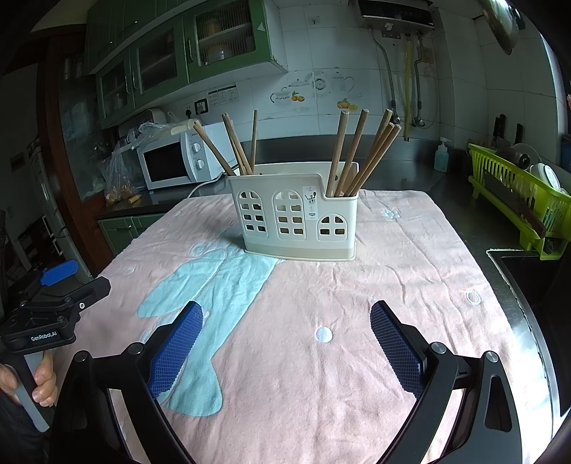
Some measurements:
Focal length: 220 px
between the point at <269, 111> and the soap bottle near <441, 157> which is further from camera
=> point at <269, 111>
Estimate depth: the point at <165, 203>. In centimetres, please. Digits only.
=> 79.6
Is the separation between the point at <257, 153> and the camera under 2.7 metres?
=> yep
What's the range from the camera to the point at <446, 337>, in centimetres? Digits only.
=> 19.5
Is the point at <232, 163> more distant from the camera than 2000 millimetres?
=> nope
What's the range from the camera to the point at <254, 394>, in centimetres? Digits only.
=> 18.4
